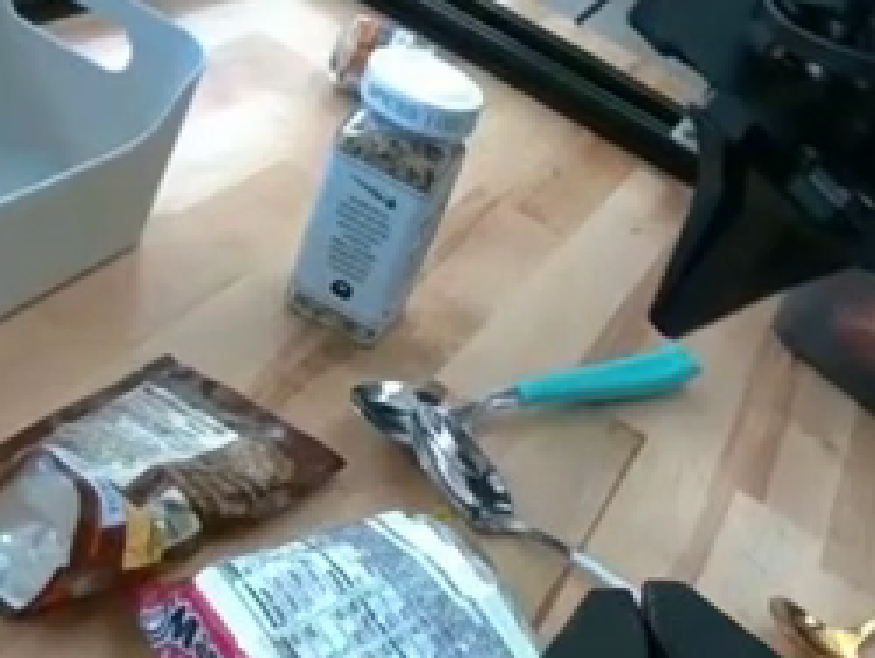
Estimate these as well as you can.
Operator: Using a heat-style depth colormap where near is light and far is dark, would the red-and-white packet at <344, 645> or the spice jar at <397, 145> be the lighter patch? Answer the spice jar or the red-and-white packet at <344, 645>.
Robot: The red-and-white packet
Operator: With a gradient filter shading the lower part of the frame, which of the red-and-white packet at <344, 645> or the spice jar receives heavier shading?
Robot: The red-and-white packet
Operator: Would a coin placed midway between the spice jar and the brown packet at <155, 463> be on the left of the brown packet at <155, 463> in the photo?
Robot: No
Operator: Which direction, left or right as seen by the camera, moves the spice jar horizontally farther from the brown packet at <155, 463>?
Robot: Right
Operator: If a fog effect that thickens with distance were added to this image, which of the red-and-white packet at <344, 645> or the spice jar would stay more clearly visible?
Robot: The red-and-white packet
